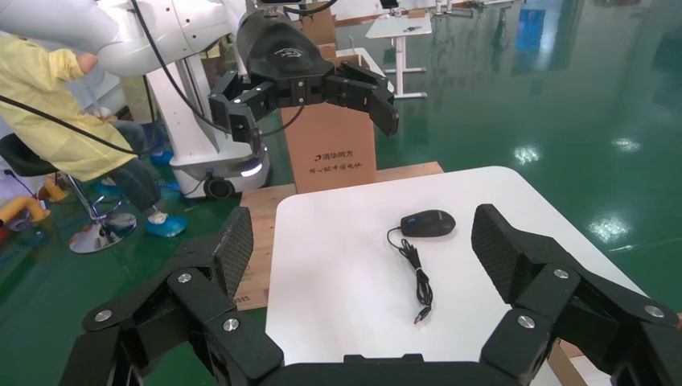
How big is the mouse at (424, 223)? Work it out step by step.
True span: about 10.4 cm
Edges: (400, 223), (455, 223)
Span in pixels = 455 - 400 = 55 px
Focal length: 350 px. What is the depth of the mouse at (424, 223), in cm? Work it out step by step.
Distance = focal length * true span / span in pixels = 350 * 10.4 / 55 = 66.2 cm
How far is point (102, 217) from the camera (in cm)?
205.7
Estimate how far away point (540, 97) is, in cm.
273.1
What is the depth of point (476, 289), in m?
0.564
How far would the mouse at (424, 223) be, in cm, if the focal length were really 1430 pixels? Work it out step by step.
Distance = focal length * true span / span in pixels = 1430 * 10.4 / 55 = 270.4 cm
